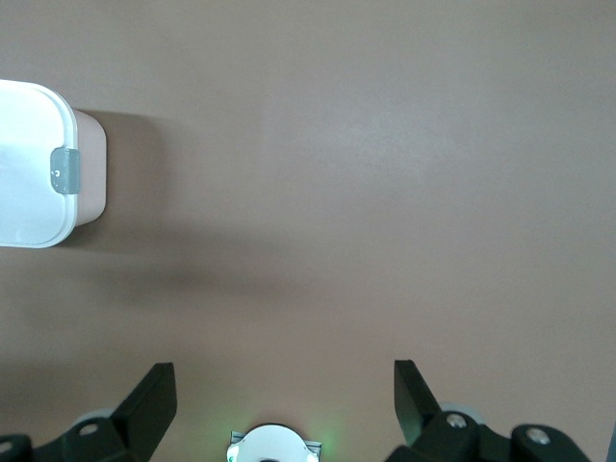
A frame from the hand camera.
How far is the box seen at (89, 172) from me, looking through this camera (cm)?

Depth: 59.8 centimeters.

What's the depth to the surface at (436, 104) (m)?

Approximately 0.657 meters.

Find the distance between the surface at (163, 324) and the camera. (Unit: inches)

Around 28.8 inches.

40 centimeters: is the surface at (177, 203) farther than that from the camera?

Yes

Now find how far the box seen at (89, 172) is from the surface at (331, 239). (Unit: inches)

It comes to 16.7 inches.

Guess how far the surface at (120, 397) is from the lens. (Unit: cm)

It's about 75.7 centimeters away.

